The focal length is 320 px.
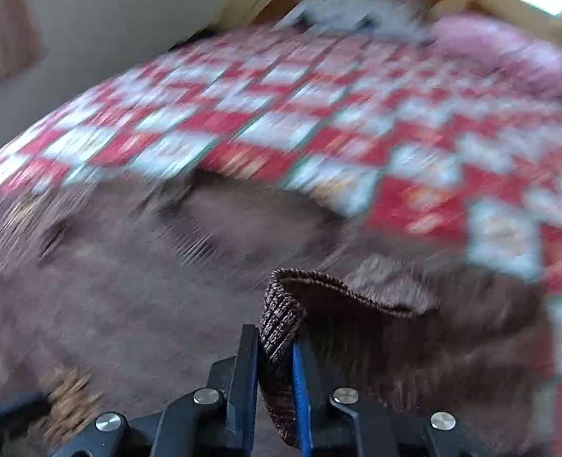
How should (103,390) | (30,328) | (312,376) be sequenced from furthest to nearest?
(30,328) > (103,390) > (312,376)

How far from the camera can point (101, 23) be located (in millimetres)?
1288

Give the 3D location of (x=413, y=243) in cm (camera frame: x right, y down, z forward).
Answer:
(11.3, 1.1, 25.5)

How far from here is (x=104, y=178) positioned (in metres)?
0.339

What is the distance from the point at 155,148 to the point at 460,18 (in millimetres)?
1330

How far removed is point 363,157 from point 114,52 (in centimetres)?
178.6

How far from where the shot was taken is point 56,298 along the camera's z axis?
0.701 feet

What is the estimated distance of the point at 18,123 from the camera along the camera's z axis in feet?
3.479

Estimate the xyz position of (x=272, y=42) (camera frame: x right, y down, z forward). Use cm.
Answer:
(-2.3, -63.2, 95.3)

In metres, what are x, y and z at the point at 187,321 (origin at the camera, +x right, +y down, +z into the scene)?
(-0.063, 0.063, 0.204)

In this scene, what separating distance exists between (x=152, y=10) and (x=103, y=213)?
1.998 metres

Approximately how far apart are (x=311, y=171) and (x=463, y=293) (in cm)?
19.8

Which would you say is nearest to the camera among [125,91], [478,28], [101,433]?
[101,433]

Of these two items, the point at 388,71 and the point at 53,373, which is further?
the point at 388,71

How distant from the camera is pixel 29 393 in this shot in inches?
5.90

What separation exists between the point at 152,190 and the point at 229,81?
40.8 centimetres

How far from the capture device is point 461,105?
546 mm

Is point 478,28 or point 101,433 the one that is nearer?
point 101,433

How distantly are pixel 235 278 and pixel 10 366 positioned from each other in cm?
20.2

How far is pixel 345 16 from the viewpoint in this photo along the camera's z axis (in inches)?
42.08

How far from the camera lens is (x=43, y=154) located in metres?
0.429

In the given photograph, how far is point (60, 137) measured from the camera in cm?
46.8
